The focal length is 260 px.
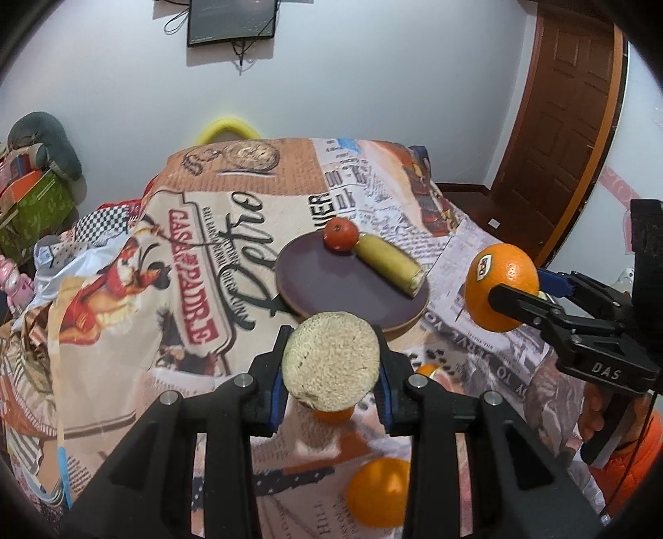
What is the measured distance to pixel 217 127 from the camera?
3.323ft

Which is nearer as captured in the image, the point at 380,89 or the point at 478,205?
the point at 380,89

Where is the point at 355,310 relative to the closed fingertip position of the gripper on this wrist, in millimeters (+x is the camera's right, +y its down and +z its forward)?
(26, 15, 159)

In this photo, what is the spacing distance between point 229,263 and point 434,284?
11.17 inches

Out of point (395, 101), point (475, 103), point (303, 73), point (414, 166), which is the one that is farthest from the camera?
point (475, 103)

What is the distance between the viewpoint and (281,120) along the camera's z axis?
3.753ft

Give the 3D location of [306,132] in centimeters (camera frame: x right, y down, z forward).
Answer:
(-13.9, -73.2, 123.8)

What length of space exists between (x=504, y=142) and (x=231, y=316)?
237.0 centimetres

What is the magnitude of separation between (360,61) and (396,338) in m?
1.38

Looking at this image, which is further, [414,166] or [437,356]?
[414,166]

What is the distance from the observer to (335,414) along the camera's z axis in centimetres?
18.8

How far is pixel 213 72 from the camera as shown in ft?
2.73

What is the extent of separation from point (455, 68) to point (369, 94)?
680 millimetres

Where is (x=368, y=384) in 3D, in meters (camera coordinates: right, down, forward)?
(0.013, 0.042, 0.084)

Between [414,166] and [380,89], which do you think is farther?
[380,89]

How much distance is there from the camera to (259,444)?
0.578ft

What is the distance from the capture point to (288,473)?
159 mm

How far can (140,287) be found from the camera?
24.6cm

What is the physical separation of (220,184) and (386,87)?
123.9cm

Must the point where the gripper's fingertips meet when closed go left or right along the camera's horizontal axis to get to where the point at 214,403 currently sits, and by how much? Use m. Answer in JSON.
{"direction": "left", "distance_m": 0.035}

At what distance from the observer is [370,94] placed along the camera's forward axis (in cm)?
116.9

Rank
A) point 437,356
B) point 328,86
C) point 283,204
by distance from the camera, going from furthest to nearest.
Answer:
point 328,86 > point 283,204 > point 437,356

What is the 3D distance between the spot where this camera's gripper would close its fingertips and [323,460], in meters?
0.14

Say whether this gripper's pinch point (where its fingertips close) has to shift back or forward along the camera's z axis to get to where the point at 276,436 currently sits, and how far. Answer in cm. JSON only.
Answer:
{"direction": "forward", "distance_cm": 5.4}

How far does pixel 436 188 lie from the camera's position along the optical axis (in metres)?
0.62

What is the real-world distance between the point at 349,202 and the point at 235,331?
0.990 ft

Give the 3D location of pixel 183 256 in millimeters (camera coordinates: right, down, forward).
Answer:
(-211, -16, 318)
